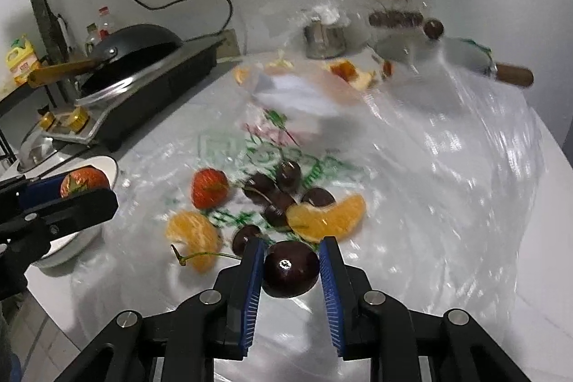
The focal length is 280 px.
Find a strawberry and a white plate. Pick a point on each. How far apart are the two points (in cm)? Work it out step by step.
Strawberry: at (209, 184), depth ≈ 24.7 cm
White plate: at (68, 246), depth ≈ 20.5 cm
Offset across the image ≈ 15.9 cm
Depth offset = 24.7 - 20.5 = 4.2 cm
Straight-line distance = √(offset across the image² + depth offset²) = √(15.9² + 4.2²) = 16.4 cm
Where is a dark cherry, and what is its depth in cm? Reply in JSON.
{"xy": [290, 264], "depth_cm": 11.2}
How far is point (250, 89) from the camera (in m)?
0.24
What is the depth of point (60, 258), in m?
0.20
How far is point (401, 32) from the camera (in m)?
0.42
